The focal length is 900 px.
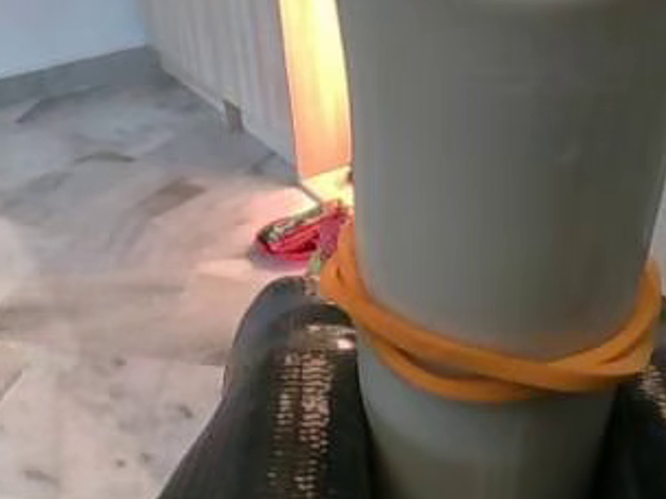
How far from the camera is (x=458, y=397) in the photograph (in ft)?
0.202

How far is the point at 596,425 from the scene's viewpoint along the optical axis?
0.068 m

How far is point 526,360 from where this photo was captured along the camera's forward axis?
6.0cm

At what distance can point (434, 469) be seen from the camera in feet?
0.221

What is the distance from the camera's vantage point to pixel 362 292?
0.215ft

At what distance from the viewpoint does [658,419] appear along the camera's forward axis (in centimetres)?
7.0

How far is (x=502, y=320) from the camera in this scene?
5.9 cm

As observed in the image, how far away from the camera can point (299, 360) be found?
0.076 m
